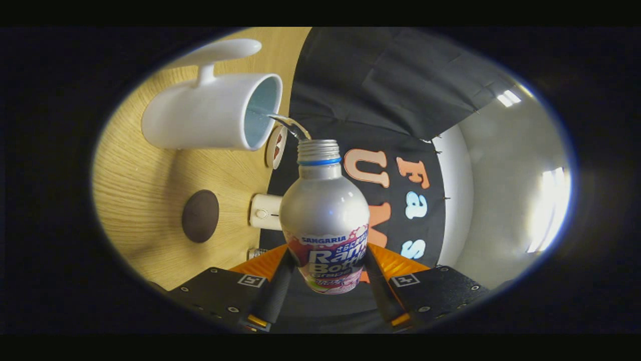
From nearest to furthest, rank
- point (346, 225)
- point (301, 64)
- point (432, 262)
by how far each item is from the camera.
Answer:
point (346, 225) < point (301, 64) < point (432, 262)

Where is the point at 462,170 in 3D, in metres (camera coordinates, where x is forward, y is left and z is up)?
(1.175, -1.352, 0.184)

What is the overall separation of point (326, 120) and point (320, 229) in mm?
966

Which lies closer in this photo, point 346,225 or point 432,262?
point 346,225

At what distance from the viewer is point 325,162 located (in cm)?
9.6

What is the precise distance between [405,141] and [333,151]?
1.133m

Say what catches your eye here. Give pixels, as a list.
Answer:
- round brown coaster (200,216)
- white cup (200,118)

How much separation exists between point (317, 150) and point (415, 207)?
103.2cm

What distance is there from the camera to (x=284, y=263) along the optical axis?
0.106 meters

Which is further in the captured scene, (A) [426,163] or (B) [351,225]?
(A) [426,163]

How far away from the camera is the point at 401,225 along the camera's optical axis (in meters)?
0.887

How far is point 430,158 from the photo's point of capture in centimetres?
104.5

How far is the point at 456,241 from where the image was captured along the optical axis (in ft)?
3.508

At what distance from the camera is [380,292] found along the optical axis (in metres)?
0.077

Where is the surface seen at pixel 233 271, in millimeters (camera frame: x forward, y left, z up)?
(76, 56, -59)

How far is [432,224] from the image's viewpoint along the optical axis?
92.1cm

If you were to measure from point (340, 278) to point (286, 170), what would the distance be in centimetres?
72.6

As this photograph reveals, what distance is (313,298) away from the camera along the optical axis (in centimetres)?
70.5
